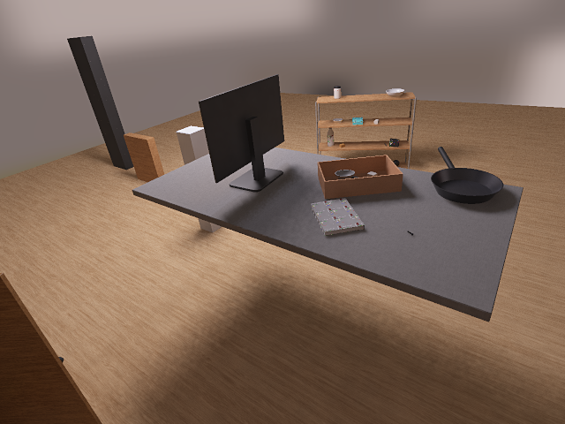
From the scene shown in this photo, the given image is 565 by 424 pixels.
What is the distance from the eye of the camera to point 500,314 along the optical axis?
67.16 inches

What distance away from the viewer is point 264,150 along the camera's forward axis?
60.83 inches

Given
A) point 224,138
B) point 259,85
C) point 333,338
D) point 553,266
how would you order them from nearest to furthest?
point 224,138 → point 259,85 → point 333,338 → point 553,266

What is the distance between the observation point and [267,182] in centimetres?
148.8

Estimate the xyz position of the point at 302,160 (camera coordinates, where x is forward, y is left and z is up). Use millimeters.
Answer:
(1697, -99, 258)

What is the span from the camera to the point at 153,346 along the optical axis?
173.1cm

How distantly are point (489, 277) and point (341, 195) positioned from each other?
23.16 inches

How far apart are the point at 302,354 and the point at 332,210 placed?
791mm

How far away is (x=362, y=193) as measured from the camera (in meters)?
1.328

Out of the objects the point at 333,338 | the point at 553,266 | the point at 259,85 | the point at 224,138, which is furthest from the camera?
the point at 553,266

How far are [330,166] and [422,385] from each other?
3.291 feet

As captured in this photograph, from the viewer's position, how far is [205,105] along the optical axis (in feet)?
3.897

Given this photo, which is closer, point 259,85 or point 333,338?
point 259,85

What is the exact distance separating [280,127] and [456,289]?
41.88 inches

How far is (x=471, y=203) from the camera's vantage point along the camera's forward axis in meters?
1.202

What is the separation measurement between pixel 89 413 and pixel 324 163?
1.357 meters

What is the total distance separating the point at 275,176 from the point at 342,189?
35.0 cm

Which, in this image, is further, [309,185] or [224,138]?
[309,185]

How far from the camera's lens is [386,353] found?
5.170ft

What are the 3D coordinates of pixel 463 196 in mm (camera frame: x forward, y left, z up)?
(1181, -627, 54)

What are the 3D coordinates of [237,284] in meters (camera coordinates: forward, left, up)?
(2.073, 0.272, -0.444)

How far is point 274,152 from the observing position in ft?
6.004
